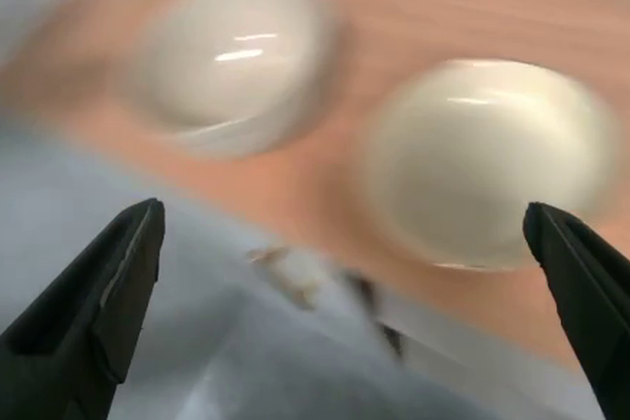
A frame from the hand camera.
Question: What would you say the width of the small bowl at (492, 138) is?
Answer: 15.4 cm.

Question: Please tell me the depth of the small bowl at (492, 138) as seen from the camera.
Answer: 29.7 cm.

